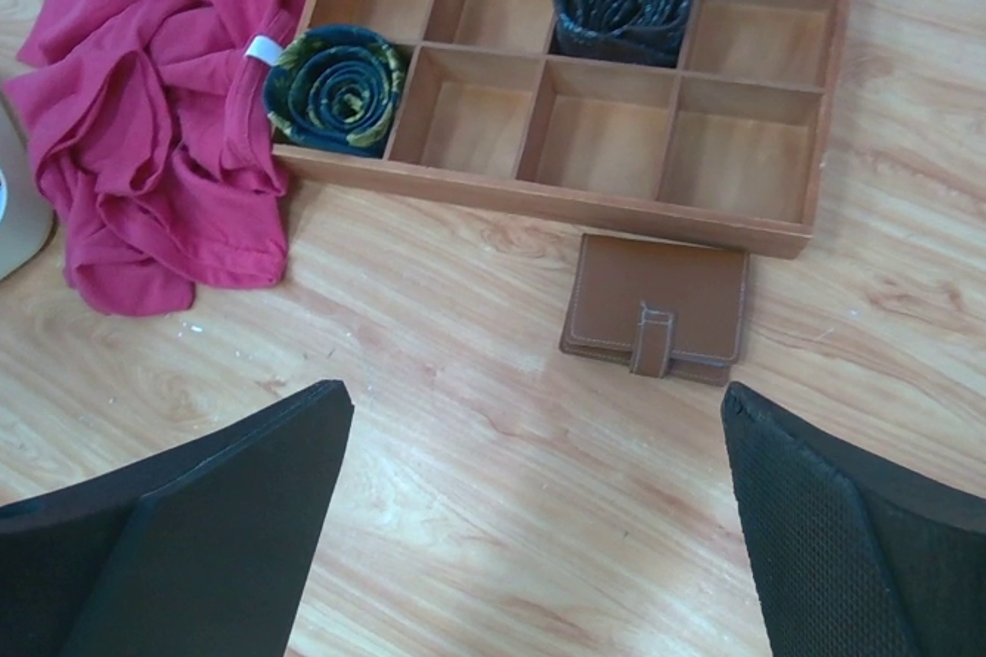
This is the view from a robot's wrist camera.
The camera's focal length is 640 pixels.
Sweeping your eyes across from the left edge, would the card holder at pixel [657, 307] be seen after or before the midpoint?
after

Is a left pan the correct fix for the card holder at pixel [657, 307] being off-centre?
no

